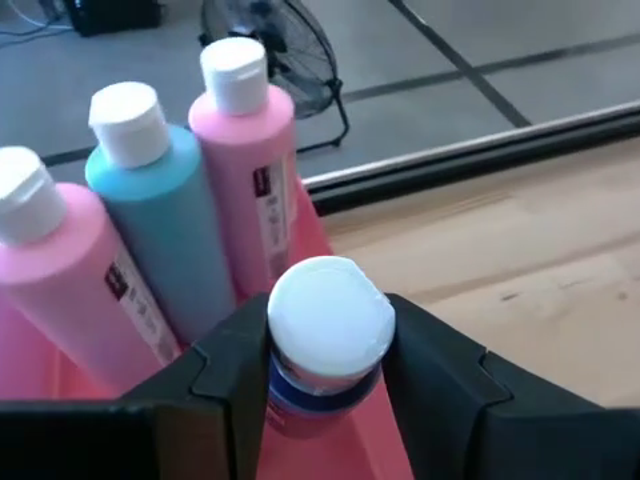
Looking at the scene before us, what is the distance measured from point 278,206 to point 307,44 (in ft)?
4.368

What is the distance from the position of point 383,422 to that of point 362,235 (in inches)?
5.32

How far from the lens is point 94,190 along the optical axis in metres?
0.163

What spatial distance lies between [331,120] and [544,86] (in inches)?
39.66

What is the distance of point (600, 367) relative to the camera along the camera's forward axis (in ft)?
0.879

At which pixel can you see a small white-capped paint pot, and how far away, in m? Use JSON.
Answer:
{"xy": [327, 328], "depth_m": 0.088}

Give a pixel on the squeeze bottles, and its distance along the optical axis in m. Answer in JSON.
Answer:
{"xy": [167, 228], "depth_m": 0.179}

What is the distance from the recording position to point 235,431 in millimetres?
64

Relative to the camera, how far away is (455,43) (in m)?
2.293

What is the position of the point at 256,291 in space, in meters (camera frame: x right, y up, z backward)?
(-0.042, -0.034, -0.280)

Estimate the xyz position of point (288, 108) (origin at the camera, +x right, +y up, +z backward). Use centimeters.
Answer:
(-1.5, 6.0, -19.8)

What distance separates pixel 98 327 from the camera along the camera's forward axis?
0.563ft

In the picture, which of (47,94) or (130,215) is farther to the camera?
(47,94)

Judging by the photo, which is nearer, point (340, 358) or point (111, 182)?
point (340, 358)

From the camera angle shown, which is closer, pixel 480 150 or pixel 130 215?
pixel 130 215

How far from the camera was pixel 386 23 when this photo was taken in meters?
2.439

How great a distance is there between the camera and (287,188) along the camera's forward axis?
22.2 cm

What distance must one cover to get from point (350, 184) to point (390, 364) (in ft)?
0.838

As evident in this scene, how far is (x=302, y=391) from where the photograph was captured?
0.328 ft
